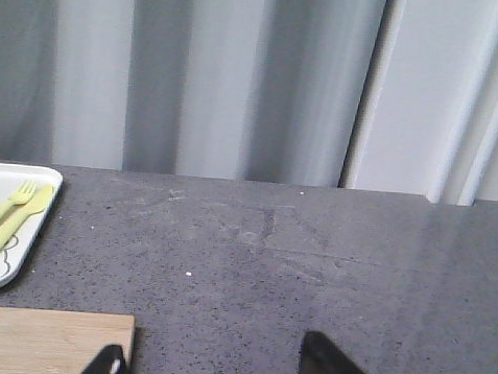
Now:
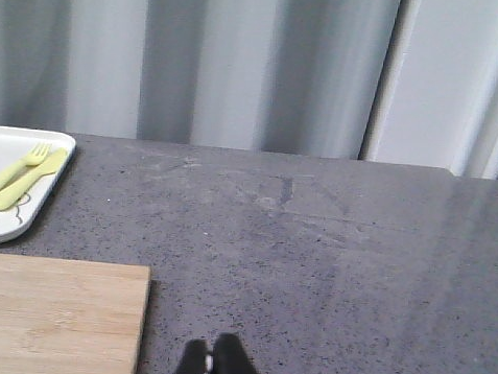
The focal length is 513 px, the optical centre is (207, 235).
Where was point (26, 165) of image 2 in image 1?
[14, 204]
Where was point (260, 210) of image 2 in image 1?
[242, 246]
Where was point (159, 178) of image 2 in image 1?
[144, 213]
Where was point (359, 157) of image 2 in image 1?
[339, 184]
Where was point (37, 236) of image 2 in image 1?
[24, 282]
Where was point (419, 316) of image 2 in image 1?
[391, 357]
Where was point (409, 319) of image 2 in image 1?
[382, 361]
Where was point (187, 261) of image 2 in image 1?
[170, 305]
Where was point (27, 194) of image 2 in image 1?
[15, 236]
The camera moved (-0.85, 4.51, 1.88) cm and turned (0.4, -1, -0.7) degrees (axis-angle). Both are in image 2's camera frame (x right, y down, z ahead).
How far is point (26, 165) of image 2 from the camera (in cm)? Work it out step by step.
Match in image 1: (14, 204)
Lens distortion: small
Corrected for the turn = (14, 204) rotated by (-0.4, 1, 0.7) degrees = (25, 205)
Parallax in y = 205 - 165 = 40 px
Pixels from centre = 205 - 235 = -30 px
Depth = (focal length × move down - pixels from centre × move ahead) / parallax = (513 × 4.51 - (-30) × 1.88) / 40 = (2313.63 - (-56.4)) / 40 = 2370.03 / 40 = 59.3 cm
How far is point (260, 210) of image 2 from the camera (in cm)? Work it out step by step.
Match in image 1: (242, 246)
Lens distortion: small
Corrected for the turn = (242, 246) rotated by (-0.4, 1, 0.7) degrees = (251, 250)
Parallax in y = 250 - 210 = 40 px
Pixels from centre = 250 - 235 = 15 px
Depth = (focal length × move down - pixels from centre × move ahead) / parallax = (513 × 4.51 - 15 × 1.88) / 40 = (2313.63 - 28.2) / 40 = 2285.43 / 40 = 57.1 cm
